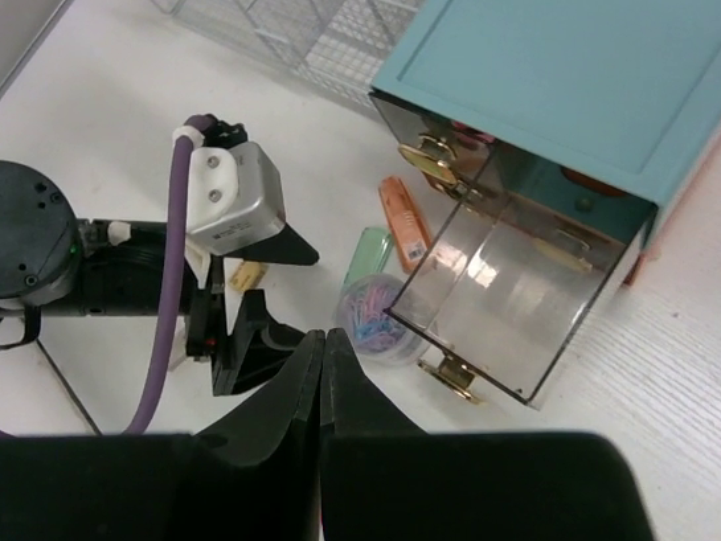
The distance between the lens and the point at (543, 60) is 26.0cm.
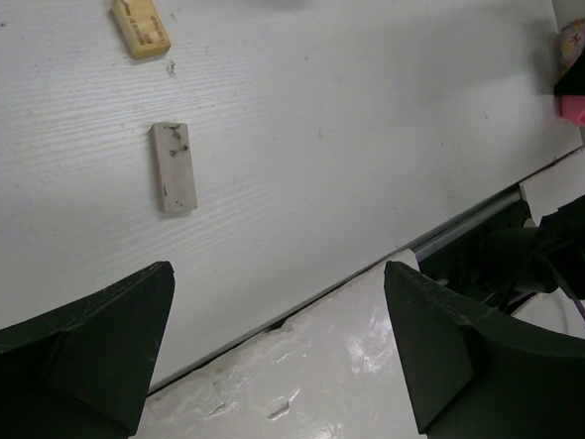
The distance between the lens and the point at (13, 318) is 19.6cm.
